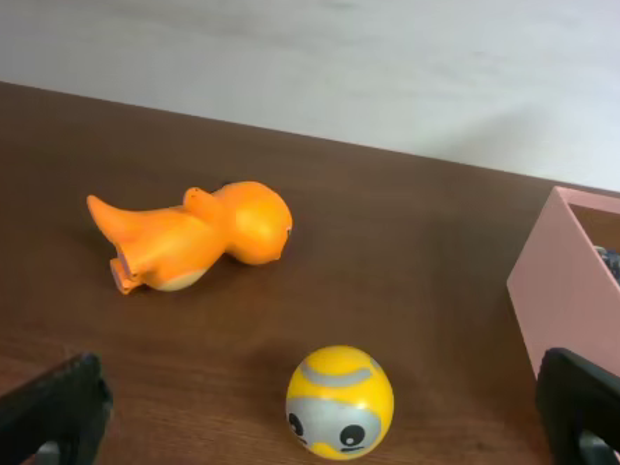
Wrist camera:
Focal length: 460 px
Query: If only the right half of the picture were blacked out, would the orange toy at (172, 240) be mostly blacked out too?
Result: no
Query: Which way, left or right, should you tell someone standing behind the camera and facing the same way to turn so the orange toy at (172, 240) is straight ahead?
Result: left
